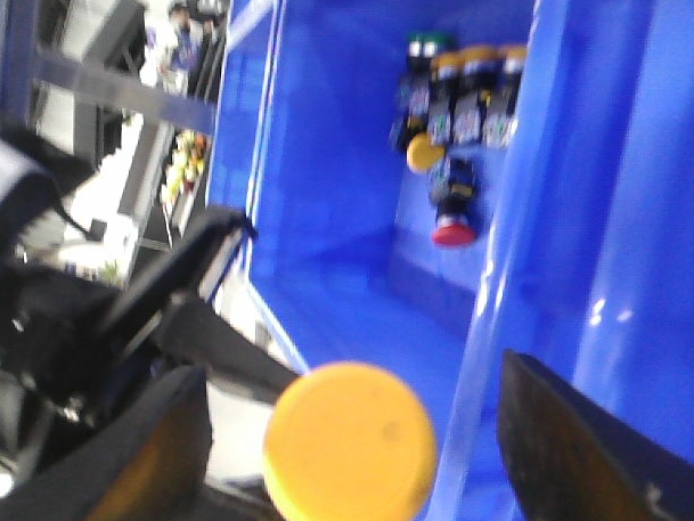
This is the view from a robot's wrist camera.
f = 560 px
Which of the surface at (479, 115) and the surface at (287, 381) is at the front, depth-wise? It looks like the surface at (287, 381) is nearer.
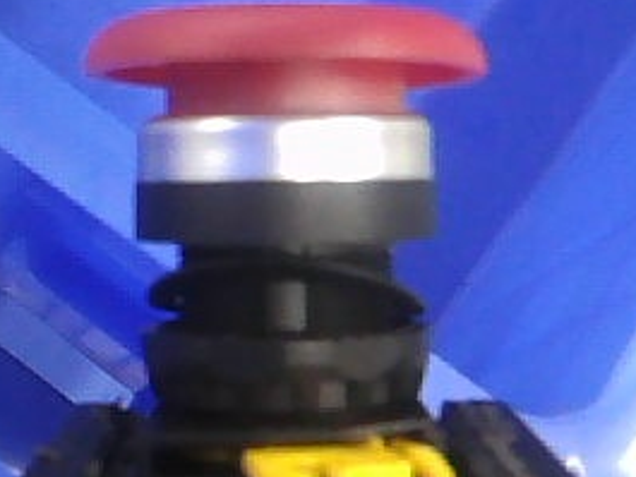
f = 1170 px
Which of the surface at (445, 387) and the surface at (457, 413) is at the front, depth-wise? It looks like the surface at (457, 413) is nearer.
